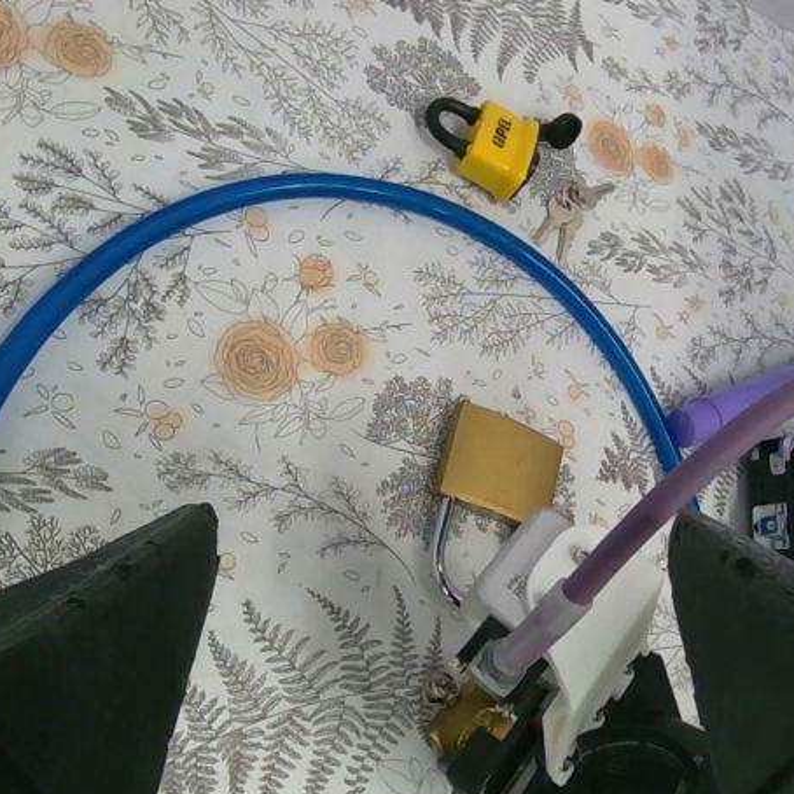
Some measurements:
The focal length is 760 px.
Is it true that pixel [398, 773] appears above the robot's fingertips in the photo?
no
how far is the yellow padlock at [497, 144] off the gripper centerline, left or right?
2.9 centimeters right
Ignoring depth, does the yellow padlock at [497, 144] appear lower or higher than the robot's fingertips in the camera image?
higher
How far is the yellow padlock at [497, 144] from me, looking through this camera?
~41.2 centimeters
